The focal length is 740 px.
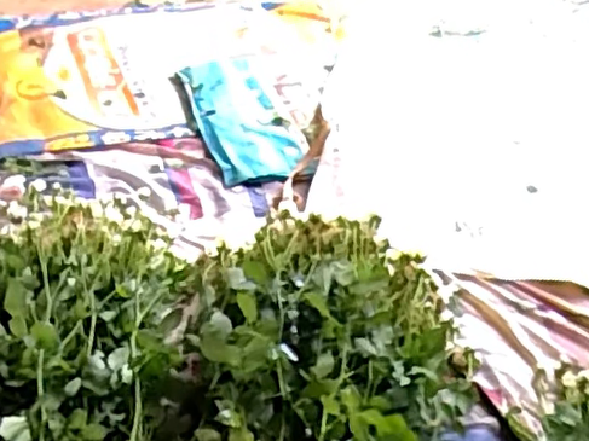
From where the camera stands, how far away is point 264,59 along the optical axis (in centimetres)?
166.3

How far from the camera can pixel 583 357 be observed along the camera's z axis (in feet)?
3.739

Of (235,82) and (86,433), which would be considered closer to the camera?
(86,433)

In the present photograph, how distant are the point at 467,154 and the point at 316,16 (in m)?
0.629

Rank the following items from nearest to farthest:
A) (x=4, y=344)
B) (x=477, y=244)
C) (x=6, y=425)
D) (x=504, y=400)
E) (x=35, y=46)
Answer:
(x=6, y=425), (x=4, y=344), (x=504, y=400), (x=477, y=244), (x=35, y=46)

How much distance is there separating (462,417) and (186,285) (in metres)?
0.425

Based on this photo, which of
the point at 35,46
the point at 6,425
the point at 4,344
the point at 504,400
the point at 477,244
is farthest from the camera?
the point at 35,46

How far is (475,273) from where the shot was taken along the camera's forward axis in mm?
1249

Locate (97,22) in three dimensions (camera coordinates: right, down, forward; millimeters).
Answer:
(-474, -476, 1749)

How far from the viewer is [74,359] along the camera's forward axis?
895 millimetres

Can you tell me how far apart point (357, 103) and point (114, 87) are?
519mm

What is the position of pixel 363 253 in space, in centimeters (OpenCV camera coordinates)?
(9.3, 4.4, 101.4)

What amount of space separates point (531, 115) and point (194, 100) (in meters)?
0.764

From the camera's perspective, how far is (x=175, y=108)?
151.8 centimetres

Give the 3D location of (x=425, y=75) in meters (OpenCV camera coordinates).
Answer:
(0.317, -0.354, 1.815)

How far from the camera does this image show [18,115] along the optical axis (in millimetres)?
1390

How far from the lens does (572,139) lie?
5.383 feet

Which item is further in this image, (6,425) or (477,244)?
(477,244)

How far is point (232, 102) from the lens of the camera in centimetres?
154.6

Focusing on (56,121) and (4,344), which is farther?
(56,121)

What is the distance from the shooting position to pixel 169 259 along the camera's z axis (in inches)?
43.81

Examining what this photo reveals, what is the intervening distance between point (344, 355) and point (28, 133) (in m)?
0.783

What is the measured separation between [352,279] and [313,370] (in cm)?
15.0
